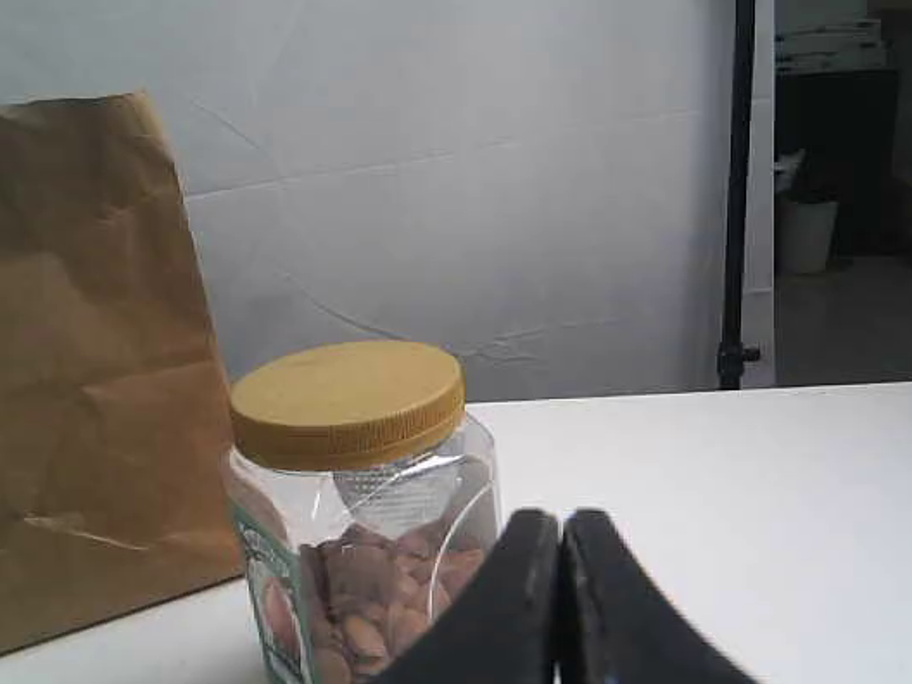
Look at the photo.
To grasp the brown paper bag seen at (94, 360), the jaws have to slide left.
Ignoring sideways offset, the brown paper bag seen at (94, 360) is ahead of the fingertips along the gripper's pointing direction by 30.7 centimeters.
